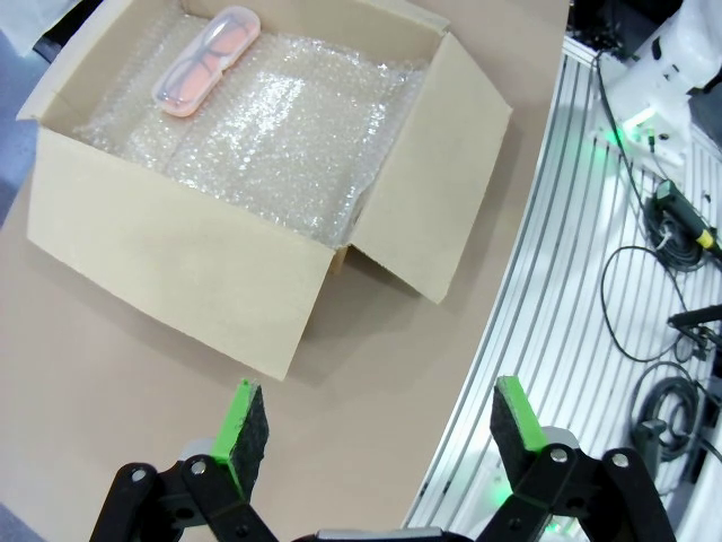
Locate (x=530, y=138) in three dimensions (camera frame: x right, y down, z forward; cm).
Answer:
(20.8, -16.9, 45.1)

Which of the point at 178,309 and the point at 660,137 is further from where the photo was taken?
the point at 660,137

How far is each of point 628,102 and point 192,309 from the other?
0.775 m

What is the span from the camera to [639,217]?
61.7cm

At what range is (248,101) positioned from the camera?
426 mm

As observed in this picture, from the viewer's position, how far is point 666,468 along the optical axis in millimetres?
537

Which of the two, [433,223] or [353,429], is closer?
[433,223]

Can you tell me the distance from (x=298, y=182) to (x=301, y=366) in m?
0.186

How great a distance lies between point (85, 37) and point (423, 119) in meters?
0.400

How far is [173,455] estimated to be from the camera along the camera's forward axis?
0.360 metres

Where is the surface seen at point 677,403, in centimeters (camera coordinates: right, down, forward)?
(57.1, 22.8, 55.3)

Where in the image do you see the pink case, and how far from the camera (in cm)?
(207, 60), 40.3 cm

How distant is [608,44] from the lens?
2.379 feet

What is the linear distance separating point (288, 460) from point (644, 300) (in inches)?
24.27

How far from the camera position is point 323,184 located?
412 millimetres

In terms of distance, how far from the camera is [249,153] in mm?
415

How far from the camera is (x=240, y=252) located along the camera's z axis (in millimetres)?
316
